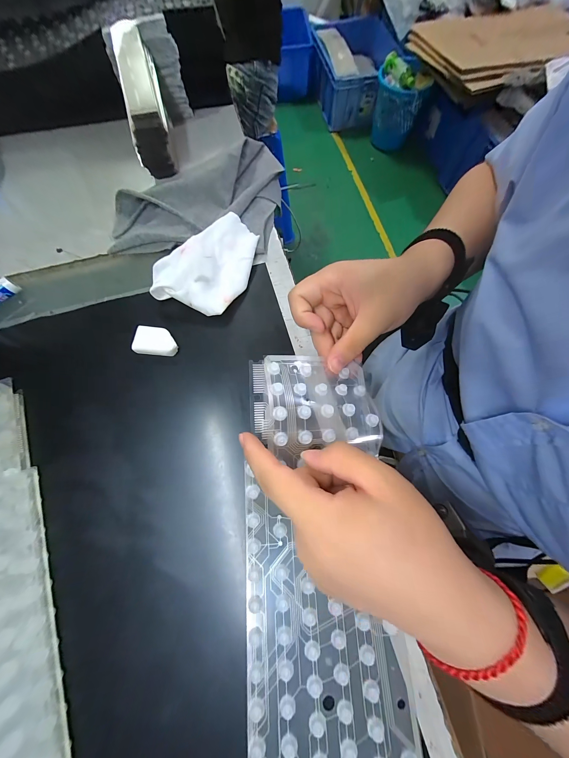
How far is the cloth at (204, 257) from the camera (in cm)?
26.9
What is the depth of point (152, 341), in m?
0.242
